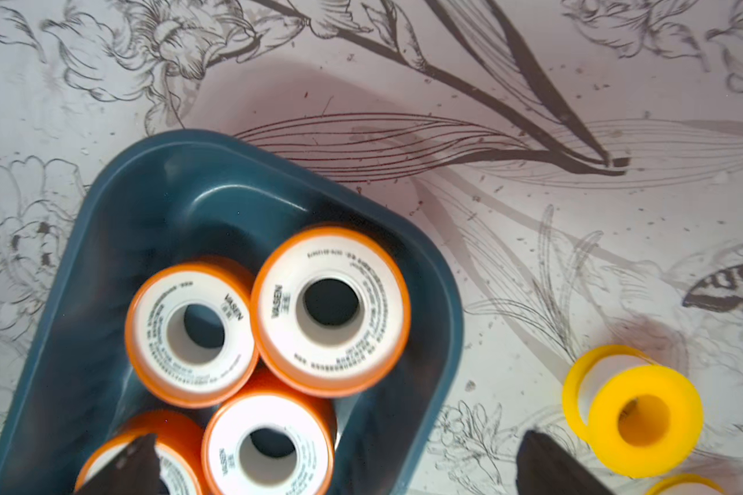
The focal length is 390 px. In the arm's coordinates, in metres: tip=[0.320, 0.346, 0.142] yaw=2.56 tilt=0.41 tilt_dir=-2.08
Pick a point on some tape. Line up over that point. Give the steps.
Tape: pixel (331, 360)
Going straight down, the gripper lands at: (347, 347)
Offset right in the image ≈ -0.008 m
Offset up in the image ≈ -0.006 m
Image right, in the arm's axes = (cos(yaw), sin(yaw)) = (cos(2.56), sin(2.56)) = (-0.836, 0.549)
Image up, in the arm's axes = (-sin(yaw), cos(yaw)) = (-0.549, -0.836)
Move = offset right × image right + offset up × image up = -0.008 × (-0.836, 0.549) + (-0.006) × (-0.549, -0.836) = (0.010, 0.001) m
Goal = tip + move = (0.320, 0.346) + (0.010, 0.001) = (0.330, 0.347) m
Length of the move = √(0.010² + 0.001²) = 0.010 m
Lined up to begin with (within 0.02 m)? 0.010 < 0.02, so yes
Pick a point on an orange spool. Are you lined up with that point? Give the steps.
Orange spool: pixel (269, 487)
Going straight down, the gripper lands at: (347, 347)
Offset right in the image ≈ -0.037 m
Offset up in the image ≈ -0.067 m
Image right, in the arm's axes = (cos(yaw), sin(yaw)) = (cos(2.56), sin(2.56)) = (-0.836, 0.549)
Image up, in the arm's axes = (-sin(yaw), cos(yaw)) = (-0.549, -0.836)
Move = offset right × image right + offset up × image up = -0.037 × (-0.836, 0.549) + (-0.067) × (-0.549, -0.836) = (0.068, 0.036) m
Goal = tip + move = (0.320, 0.346) + (0.068, 0.036) = (0.388, 0.382) m
Length of the move = √(0.068² + 0.036²) = 0.077 m
Lined up (within 0.02 m)? 0.077 ≥ 0.02, so no
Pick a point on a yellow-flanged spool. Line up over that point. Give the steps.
Yellow-flanged spool: pixel (632, 404)
Going straight down, the gripper lands at: (347, 347)
Offset right in the image ≈ 0.153 m
Offset up in the image ≈ -0.037 m
Image right, in the arm's axes = (cos(yaw), sin(yaw)) = (cos(2.56), sin(2.56)) = (-0.836, 0.549)
Image up, in the arm's axes = (-sin(yaw), cos(yaw)) = (-0.549, -0.836)
Move = offset right × image right + offset up × image up = 0.153 × (-0.836, 0.549) + (-0.037) × (-0.549, -0.836) = (-0.108, 0.115) m
Goal = tip + move = (0.320, 0.346) + (-0.108, 0.115) = (0.212, 0.461) m
Length of the move = √((-0.108)² + 0.115²) = 0.158 m
Lined up to begin with (within 0.02 m)? 0.158 ≥ 0.02, so no
